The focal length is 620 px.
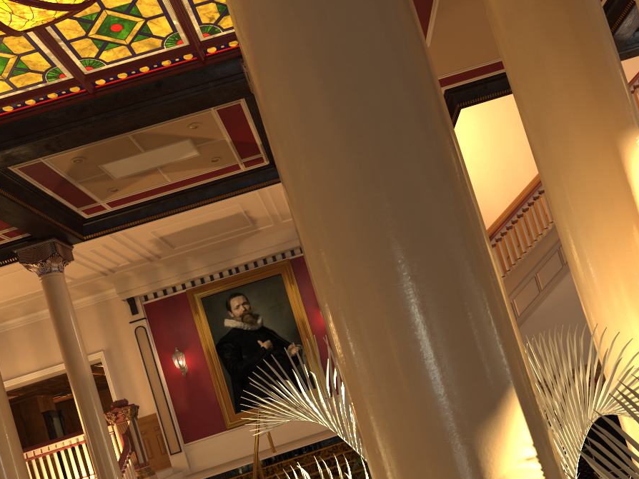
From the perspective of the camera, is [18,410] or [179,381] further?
[18,410]

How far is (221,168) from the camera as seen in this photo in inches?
414

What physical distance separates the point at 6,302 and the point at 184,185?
6060 mm

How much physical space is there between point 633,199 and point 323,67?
1.22 m

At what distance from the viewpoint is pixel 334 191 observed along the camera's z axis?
1.11m

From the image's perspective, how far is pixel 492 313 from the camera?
105 cm

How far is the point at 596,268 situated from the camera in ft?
6.30

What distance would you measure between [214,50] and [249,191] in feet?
12.0

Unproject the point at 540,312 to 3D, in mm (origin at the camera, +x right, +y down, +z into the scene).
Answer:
(4038, 1288, 11009)

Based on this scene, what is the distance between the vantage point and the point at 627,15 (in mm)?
8826

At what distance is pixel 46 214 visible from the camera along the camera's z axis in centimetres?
971

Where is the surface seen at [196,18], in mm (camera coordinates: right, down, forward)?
(-1226, -2156, 6921)

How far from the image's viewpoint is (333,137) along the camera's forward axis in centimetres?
112

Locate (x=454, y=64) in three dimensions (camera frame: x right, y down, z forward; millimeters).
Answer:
(1922, -2481, 9437)

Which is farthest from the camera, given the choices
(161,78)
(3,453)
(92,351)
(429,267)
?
(92,351)

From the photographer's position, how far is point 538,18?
6.83 ft

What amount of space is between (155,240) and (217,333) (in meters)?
2.90

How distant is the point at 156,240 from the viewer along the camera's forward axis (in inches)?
518

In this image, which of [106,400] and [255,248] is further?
[106,400]

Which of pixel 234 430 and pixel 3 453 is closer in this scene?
pixel 3 453

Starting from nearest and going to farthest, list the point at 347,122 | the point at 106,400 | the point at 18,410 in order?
the point at 347,122
the point at 18,410
the point at 106,400

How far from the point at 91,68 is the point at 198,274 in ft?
26.5

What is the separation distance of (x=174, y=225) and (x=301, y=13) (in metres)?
11.8
